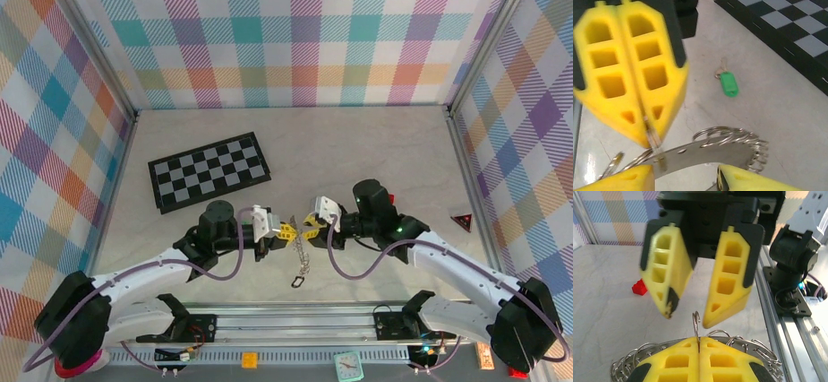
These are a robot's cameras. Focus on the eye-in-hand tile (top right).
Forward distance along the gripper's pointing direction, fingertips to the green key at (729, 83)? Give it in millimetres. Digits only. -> 255
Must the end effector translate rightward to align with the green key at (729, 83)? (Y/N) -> Y
